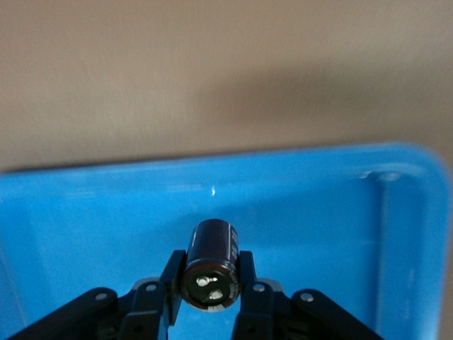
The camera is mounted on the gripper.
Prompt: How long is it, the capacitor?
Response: about 5.2 centimeters

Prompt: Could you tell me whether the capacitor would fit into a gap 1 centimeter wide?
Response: nope

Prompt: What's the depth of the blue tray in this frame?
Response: about 19.4 centimeters

